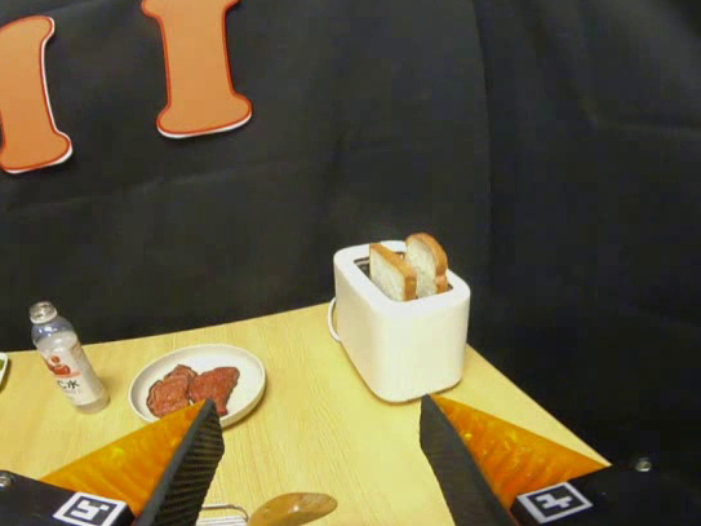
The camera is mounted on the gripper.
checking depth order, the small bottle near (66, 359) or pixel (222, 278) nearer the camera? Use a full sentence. Comparing how far the small bottle near (66, 359) and pixel (222, 278) are from the camera, the nearer is the small bottle near (66, 359).
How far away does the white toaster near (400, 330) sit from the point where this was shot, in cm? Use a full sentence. Relative to the camera, the white toaster near (400, 330) sits at a depth of 41.6 cm.
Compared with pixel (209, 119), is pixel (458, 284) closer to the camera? yes
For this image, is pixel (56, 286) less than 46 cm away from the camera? no
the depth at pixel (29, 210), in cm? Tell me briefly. The depth at pixel (29, 210) is 54.2 cm.
